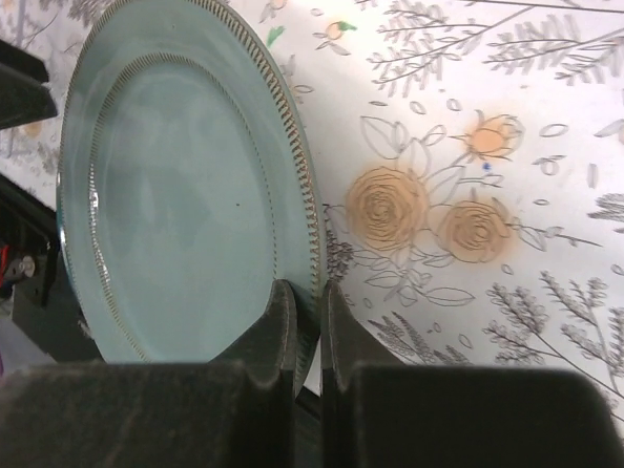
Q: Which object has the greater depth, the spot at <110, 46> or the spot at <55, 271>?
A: the spot at <55, 271>
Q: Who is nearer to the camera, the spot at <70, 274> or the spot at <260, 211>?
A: the spot at <260, 211>
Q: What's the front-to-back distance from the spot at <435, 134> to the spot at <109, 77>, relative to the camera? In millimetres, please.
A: 41 millimetres
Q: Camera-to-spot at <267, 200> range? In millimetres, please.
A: 159 millimetres
